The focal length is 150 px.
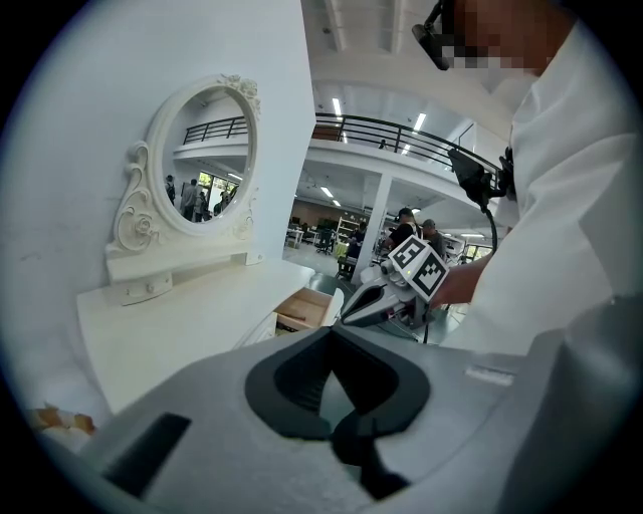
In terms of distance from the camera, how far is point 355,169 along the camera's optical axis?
3060 millimetres

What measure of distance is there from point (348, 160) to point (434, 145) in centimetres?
202.7

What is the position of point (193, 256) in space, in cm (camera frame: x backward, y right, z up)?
(-44.3, -46.5, -0.2)

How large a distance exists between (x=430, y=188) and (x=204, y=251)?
3.660m

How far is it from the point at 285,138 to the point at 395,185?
3238 millimetres

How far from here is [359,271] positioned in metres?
3.178

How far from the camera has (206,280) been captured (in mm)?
490

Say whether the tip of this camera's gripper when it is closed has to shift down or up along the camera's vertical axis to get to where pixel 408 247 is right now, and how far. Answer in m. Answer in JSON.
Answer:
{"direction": "up", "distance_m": 0.068}

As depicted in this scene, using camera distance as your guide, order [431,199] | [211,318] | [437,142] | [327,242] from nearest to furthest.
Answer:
[211,318] < [437,142] < [431,199] < [327,242]

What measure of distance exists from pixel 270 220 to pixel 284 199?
25.2cm

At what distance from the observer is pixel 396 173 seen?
2711 mm

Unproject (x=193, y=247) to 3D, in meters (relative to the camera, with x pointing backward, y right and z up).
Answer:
(-0.501, -0.527, 0.034)

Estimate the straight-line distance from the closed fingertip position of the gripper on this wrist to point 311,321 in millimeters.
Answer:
620

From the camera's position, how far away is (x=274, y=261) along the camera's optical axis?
958 millimetres

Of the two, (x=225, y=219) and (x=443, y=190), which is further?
(x=443, y=190)

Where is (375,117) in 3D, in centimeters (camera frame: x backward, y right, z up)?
(-268.2, 117.6, 319.1)

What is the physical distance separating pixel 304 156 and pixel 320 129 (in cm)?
278.6

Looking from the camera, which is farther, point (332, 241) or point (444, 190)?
point (332, 241)

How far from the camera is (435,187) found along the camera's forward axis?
257.6 centimetres

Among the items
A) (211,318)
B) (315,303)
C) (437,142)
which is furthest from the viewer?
(437,142)

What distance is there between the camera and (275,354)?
6.9 centimetres

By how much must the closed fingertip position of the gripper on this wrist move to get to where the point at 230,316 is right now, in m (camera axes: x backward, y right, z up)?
(-0.271, -0.278, -0.123)

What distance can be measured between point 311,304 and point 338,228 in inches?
184.82

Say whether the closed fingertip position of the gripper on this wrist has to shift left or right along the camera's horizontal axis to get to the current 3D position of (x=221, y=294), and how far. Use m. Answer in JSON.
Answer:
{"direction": "left", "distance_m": 0.361}

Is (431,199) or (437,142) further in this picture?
(431,199)

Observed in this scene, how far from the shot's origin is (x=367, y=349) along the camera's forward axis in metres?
0.074

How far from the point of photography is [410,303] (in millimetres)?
220
